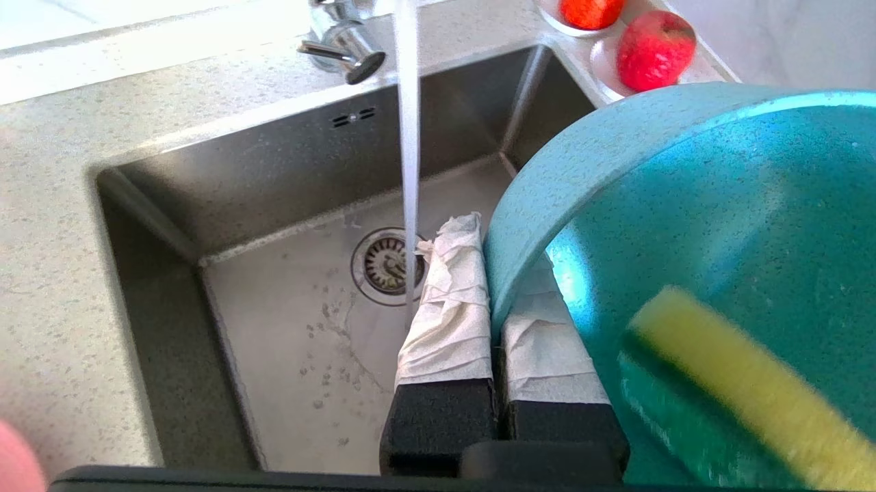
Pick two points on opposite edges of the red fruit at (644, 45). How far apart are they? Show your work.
True size: about 7.5 cm
Edge pixels: (624, 31), (683, 71)
Size in pixels = sqrt((683 - 624)^2 + (71 - 31)^2) = 71 px
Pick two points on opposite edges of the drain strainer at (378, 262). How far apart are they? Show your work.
True size: about 10.7 cm
Edge pixels: (378, 229), (378, 303)
Size in pixels = 303 - 229 = 74 px
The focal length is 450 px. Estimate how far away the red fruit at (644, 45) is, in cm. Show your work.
Distance from the camera = focal length * true size / size in pixels = 450 * 7.5 / 71 = 47.5 cm
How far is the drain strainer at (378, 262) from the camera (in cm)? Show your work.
Distance from the camera = focal length * true size / size in pixels = 450 * 10.7 / 74 = 65.1 cm
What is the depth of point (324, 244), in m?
0.621
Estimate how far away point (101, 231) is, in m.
0.368
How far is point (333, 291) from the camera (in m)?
0.595
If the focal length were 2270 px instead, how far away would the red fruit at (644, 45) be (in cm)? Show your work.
Distance from the camera = focal length * true size / size in pixels = 2270 * 7.5 / 71 = 239.8 cm
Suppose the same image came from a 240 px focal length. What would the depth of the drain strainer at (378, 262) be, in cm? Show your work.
Distance from the camera = focal length * true size / size in pixels = 240 * 10.7 / 74 = 34.7 cm
